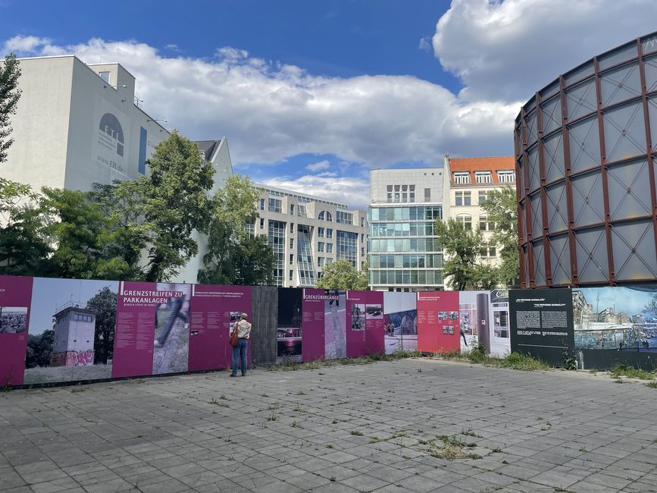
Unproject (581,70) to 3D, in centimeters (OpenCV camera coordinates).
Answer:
(1264, -876, 2398)

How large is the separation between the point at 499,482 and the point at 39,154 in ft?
91.6

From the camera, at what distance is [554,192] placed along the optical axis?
81.5 feet

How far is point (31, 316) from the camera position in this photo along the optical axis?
39.5ft

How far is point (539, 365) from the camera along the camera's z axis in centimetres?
1736

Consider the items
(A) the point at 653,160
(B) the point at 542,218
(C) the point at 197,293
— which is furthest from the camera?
(B) the point at 542,218

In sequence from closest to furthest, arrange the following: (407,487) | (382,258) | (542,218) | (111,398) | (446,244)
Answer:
(407,487)
(111,398)
(542,218)
(446,244)
(382,258)

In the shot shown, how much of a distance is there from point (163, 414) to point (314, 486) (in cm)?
482

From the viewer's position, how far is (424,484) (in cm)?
555

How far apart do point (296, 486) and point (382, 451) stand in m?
1.85

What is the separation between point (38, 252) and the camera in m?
19.5

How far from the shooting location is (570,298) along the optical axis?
1708cm

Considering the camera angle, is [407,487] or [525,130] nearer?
[407,487]

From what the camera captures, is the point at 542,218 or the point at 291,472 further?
the point at 542,218

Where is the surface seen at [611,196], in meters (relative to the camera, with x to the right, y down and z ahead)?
(12.89, -2.29, 21.84)

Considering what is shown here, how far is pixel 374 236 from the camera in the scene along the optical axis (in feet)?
238

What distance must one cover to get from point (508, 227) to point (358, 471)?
38.0m

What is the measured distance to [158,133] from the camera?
129ft

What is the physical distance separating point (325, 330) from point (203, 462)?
1260cm

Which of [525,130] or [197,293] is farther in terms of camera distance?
[525,130]

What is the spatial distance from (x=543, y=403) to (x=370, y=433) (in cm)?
507

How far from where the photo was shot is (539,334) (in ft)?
58.6

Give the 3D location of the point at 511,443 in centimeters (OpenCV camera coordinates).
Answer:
(282, 302, 738)
